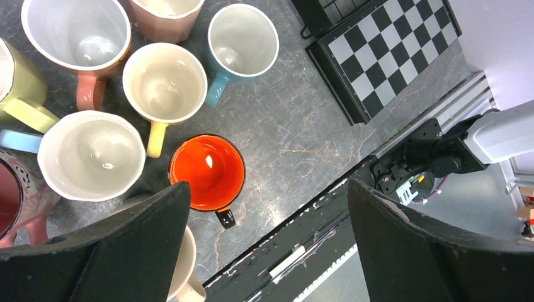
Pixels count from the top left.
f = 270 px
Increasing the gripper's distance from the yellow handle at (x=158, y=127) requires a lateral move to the right.
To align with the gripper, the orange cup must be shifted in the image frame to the right.
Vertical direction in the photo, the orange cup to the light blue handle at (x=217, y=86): up.
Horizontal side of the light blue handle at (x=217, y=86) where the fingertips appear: right
